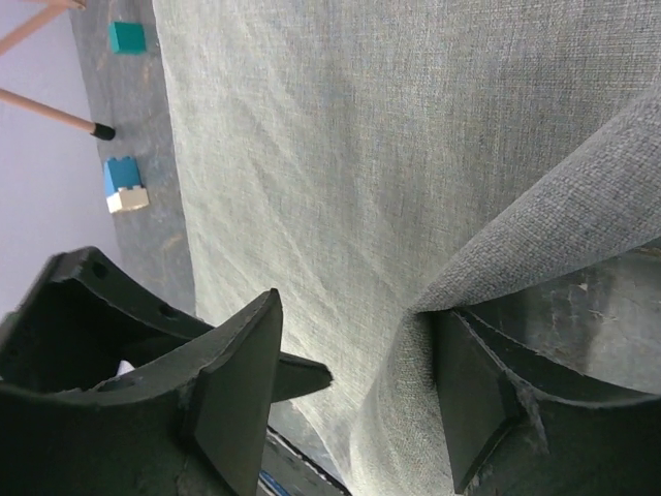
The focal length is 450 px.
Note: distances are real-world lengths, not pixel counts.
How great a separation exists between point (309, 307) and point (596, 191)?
22.8cm

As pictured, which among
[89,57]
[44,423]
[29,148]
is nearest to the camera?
[44,423]

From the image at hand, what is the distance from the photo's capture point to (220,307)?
0.446 m

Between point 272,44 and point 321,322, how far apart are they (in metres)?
0.183

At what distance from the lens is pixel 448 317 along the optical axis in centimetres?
12.0

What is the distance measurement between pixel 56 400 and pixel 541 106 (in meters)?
0.168

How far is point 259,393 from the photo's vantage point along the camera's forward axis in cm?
11.7

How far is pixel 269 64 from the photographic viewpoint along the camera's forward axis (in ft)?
0.953

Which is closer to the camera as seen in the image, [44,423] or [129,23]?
[44,423]

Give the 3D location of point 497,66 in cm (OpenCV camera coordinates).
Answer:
(6.5, -7.0, 16.9)

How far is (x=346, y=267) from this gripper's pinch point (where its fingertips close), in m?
0.123

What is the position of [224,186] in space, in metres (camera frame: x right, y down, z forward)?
(-0.088, -0.051, 0.380)

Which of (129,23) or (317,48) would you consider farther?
(129,23)

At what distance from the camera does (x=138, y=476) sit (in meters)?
0.061

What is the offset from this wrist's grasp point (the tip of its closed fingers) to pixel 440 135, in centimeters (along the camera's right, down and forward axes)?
(4.1, -6.7, 4.8)

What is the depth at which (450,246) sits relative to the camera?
206mm

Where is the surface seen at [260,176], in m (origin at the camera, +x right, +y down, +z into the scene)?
(-0.050, -0.052, 0.330)

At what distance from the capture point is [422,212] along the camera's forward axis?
0.704ft

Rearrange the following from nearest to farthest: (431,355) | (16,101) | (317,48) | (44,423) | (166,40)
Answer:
(44,423)
(431,355)
(317,48)
(166,40)
(16,101)

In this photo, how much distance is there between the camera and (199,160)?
0.409m

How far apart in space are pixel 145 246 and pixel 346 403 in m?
0.406

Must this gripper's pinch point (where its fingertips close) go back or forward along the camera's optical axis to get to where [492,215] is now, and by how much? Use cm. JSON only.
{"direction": "forward", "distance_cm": 3.6}

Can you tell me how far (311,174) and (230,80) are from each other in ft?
0.369

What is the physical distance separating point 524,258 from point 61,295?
16.6 cm

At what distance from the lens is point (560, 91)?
153 millimetres

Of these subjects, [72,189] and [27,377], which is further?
[72,189]

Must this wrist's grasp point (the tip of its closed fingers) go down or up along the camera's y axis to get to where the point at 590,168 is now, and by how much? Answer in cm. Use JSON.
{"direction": "up", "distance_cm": 3.8}
